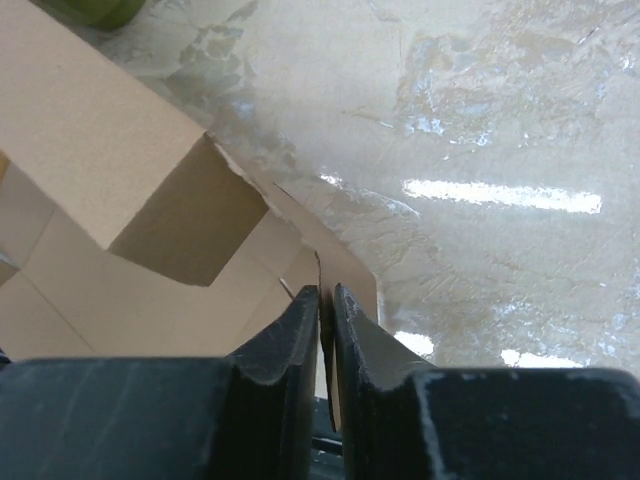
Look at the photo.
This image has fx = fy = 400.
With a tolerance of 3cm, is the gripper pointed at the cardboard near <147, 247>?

Nope.

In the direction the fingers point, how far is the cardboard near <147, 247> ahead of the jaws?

0.025m.

